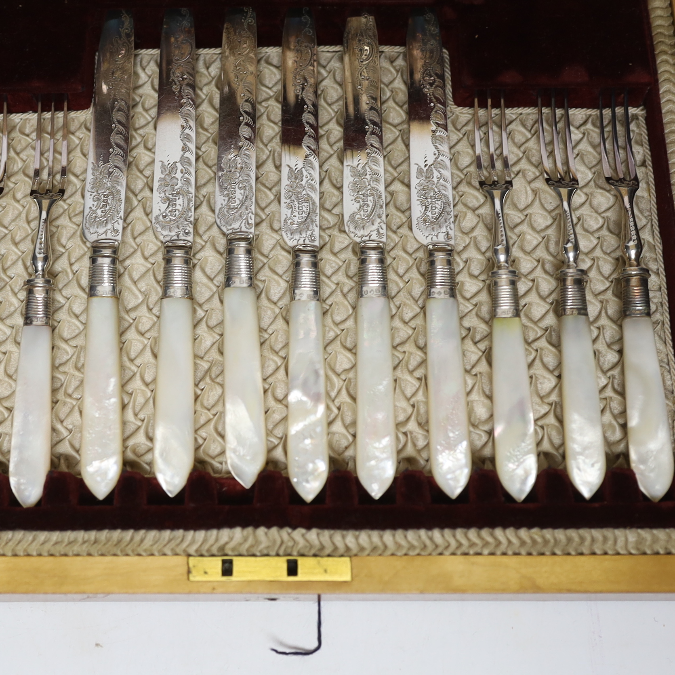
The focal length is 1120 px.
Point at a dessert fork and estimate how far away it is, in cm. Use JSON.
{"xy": [637, 316], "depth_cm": 44.6}
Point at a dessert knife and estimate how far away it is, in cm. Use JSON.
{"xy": [303, 251], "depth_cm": 45.1}
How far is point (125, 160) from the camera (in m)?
0.469
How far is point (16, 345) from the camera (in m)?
0.461
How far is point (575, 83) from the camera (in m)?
0.480
